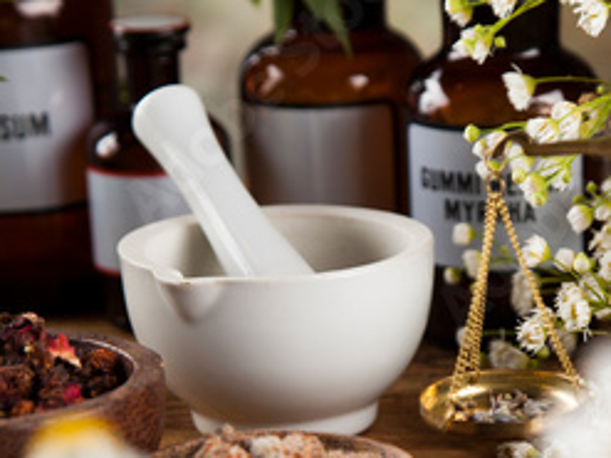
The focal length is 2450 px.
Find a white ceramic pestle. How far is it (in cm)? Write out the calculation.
Pixel: (213, 186)
Edges: (149, 95), (275, 276)
Apparent size = sqrt((275 - 149)^2 + (276 - 95)^2) = 221 px
Physical size ≈ 7.6 cm
Distance = focal length * physical size / apparent size = 2450 * 7.6 / 221 = 84.3 cm
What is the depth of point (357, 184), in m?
0.97
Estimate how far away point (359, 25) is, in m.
0.97
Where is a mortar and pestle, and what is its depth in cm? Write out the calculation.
Pixel: (268, 290)
Edges: (134, 129), (382, 392)
Apparent size = sqrt((382 - 134)^2 + (392 - 129)^2) = 361 px
Physical size ≈ 12.2 cm
Distance = focal length * physical size / apparent size = 2450 * 12.2 / 361 = 82.8 cm
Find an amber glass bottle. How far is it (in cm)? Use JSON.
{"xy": [483, 105], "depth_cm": 90.3}
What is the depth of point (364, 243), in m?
0.88
